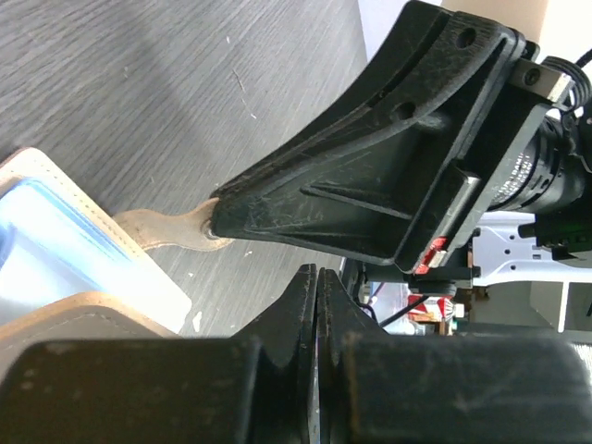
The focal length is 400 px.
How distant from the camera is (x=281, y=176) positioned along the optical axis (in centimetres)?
14.4

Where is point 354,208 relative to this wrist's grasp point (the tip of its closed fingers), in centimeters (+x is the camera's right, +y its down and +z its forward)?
(1.8, -2.4, 1.7)

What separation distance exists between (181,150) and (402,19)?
124 mm

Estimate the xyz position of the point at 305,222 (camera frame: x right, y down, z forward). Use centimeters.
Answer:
(0.4, 0.0, 16.0)

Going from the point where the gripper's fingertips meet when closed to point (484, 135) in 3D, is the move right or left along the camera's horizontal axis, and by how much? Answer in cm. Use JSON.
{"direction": "right", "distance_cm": 6.8}

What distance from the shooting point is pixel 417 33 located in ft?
0.499

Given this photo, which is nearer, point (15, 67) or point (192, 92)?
point (15, 67)

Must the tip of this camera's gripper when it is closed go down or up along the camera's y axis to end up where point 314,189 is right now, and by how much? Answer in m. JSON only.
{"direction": "up", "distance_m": 0.031}

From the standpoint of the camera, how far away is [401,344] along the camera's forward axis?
33 millimetres

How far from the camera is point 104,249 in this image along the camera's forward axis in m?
0.164

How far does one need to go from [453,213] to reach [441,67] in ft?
0.188

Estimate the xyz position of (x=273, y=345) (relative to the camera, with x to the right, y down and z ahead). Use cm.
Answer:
(-0.4, 2.3, 7.5)

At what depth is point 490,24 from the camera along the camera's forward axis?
0.130 meters

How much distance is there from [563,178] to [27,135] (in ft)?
0.770

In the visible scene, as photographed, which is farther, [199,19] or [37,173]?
[199,19]

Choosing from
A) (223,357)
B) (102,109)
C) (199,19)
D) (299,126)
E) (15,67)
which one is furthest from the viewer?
(299,126)

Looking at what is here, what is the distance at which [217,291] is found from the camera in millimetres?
243

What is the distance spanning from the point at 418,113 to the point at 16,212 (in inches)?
5.43

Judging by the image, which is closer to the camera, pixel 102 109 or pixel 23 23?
pixel 23 23

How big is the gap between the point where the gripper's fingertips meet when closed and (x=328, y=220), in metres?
0.025

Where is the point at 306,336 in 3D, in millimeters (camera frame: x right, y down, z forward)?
(2, 23, 80)

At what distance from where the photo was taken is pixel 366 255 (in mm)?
168

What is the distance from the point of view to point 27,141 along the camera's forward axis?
0.140 m

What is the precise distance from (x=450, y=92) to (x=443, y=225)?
5.3 cm

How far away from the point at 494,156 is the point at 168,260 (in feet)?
0.512

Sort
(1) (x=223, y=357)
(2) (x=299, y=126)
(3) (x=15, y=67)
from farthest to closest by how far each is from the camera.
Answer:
(2) (x=299, y=126) → (3) (x=15, y=67) → (1) (x=223, y=357)

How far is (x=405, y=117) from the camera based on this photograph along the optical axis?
14.2 cm
